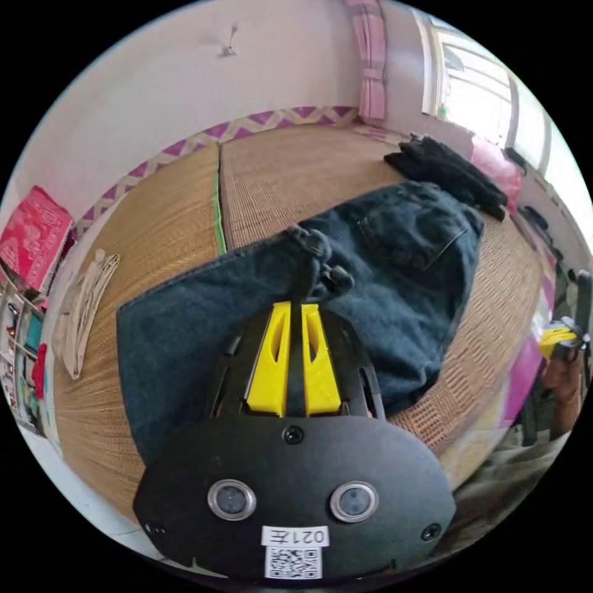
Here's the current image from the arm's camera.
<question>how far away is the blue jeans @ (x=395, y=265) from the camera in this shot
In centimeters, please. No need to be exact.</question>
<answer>Approx. 33 centimeters</answer>
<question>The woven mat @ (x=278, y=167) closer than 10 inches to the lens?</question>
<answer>No</answer>
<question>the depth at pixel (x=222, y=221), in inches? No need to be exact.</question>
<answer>Approx. 19 inches</answer>
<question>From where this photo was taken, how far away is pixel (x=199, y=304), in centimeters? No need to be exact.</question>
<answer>Approx. 31 centimeters</answer>
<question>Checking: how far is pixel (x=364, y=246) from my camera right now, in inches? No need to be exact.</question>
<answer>Approx. 14 inches</answer>
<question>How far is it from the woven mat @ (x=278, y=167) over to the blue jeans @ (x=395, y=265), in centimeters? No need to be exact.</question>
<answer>Approx. 70 centimeters</answer>
